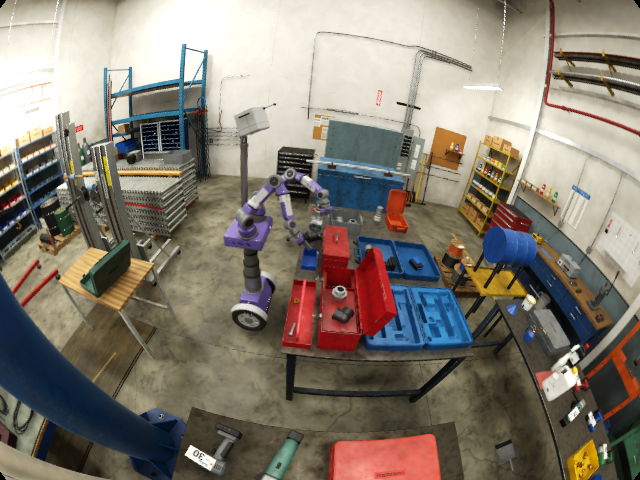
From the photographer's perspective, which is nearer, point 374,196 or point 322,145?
point 374,196

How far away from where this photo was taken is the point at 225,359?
184.5 cm

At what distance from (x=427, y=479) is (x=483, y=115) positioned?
6662mm

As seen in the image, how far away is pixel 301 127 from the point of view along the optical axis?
4.977 m

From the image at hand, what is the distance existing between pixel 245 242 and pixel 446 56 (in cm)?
574.5

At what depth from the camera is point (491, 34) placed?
3119mm

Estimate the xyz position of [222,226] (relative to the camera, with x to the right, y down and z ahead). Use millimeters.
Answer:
(-1583, -219, 3644)

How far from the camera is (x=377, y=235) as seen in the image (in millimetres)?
2232

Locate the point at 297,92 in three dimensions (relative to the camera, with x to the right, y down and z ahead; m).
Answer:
(-0.494, -3.241, 4.528)

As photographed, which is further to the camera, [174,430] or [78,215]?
[78,215]

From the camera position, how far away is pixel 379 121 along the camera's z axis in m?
4.800

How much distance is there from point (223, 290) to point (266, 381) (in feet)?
3.952

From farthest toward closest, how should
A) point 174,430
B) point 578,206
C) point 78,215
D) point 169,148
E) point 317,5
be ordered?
point 169,148
point 317,5
point 578,206
point 78,215
point 174,430

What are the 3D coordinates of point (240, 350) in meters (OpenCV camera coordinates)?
(-0.734, 1.021, 1.955)

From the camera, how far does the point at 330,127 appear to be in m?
3.177

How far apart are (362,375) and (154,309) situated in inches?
89.17

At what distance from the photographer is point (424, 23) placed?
10.995 feet

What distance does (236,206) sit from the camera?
4.267 metres

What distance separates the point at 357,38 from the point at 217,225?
15.624 feet

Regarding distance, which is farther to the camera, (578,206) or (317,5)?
(317,5)

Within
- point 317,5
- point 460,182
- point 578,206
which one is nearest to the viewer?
point 578,206

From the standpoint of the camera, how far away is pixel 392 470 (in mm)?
569

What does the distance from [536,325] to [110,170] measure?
400.7cm
